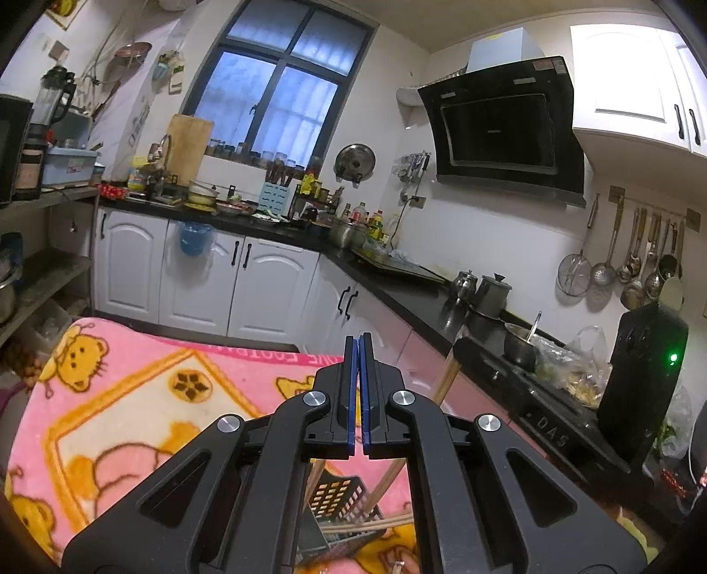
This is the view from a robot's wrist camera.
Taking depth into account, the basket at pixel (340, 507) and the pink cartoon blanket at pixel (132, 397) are 14.6 in apart.
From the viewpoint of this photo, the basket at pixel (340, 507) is 9.8 in away.
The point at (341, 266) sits 47.1 in from the camera.
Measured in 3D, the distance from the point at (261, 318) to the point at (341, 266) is 22.8 in.
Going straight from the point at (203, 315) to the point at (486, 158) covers 64.4 in.
